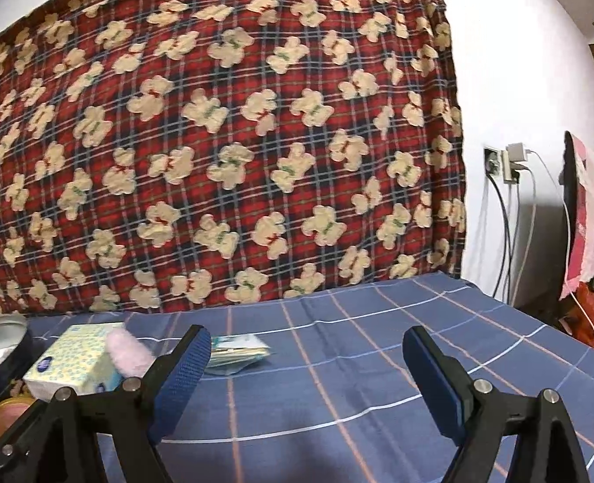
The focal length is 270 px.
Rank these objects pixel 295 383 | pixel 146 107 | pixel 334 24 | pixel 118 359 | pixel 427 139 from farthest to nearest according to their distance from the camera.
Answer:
pixel 427 139 → pixel 334 24 → pixel 146 107 → pixel 295 383 → pixel 118 359

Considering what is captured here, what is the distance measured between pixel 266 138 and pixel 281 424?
15.75 inches

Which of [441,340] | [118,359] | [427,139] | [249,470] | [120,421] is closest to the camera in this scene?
[120,421]

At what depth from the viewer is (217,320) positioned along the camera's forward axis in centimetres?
39.7

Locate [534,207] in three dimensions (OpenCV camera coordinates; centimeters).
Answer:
(61.2, -9.9, 49.6)

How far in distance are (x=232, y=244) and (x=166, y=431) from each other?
0.394 metres

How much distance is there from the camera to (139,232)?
38.9cm

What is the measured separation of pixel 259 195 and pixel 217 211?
0.075 meters

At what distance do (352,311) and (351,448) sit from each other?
0.258 metres

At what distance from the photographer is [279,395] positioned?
0.763 feet

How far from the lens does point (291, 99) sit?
41.9cm

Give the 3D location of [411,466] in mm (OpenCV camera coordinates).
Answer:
(83, 163, 134)

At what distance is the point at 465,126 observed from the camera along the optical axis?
53.1 cm

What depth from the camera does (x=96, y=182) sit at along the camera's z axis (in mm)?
345

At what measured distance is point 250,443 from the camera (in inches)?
6.80

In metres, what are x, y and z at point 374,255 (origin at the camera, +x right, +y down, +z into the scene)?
(0.151, 0.027, 0.514)

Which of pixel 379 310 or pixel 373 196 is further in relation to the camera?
pixel 373 196

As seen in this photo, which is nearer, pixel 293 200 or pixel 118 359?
pixel 118 359

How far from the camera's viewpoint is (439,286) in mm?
466

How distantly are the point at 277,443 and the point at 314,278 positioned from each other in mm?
336

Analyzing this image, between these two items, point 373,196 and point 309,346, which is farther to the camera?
point 373,196

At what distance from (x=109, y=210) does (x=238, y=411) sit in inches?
14.24

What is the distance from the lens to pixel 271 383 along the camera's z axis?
254 mm
